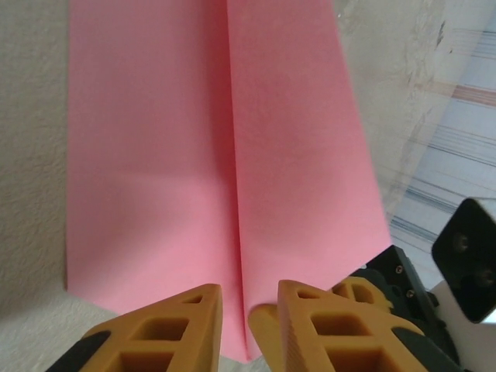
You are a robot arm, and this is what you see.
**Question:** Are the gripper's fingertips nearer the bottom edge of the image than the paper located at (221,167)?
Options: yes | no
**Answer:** yes

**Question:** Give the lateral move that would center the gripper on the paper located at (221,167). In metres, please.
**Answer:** 0.010m left

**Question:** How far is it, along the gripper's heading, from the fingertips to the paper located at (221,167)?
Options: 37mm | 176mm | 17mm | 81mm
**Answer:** 37mm

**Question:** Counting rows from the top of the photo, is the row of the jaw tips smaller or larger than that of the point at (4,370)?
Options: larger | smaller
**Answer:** smaller

